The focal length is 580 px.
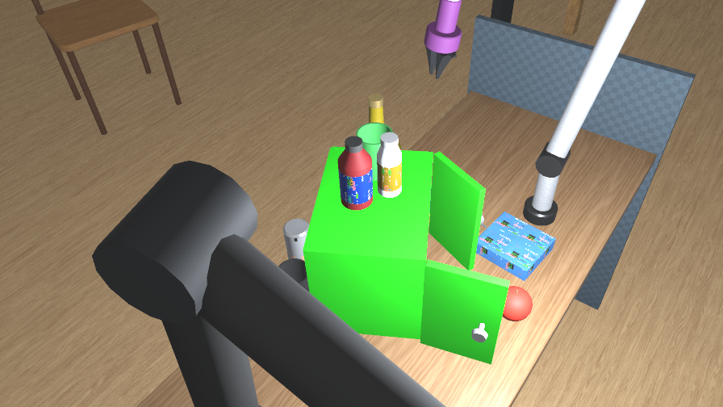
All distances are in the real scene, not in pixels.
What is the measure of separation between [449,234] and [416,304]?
0.790ft

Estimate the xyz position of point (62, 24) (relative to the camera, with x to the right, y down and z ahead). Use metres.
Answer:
(-1.316, -0.787, 2.556)

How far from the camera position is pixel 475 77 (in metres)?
1.679

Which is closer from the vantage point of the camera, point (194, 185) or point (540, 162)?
point (194, 185)

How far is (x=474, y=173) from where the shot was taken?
1.450 metres

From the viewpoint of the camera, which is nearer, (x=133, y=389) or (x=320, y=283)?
(x=320, y=283)

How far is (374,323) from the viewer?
1.093 meters

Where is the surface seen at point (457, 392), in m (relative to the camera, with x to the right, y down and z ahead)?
(0.170, 0.334, 1.030)

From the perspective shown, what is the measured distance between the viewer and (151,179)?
2.487 metres

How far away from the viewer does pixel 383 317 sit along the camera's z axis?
1.077 meters

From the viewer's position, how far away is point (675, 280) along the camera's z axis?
200.2cm

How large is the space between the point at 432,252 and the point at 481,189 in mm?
248

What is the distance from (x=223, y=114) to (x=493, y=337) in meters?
2.128

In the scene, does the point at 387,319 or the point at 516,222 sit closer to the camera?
the point at 387,319

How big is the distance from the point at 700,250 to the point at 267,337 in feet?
6.788

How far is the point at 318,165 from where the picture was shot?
251.6 cm

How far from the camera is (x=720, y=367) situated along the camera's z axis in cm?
176.0
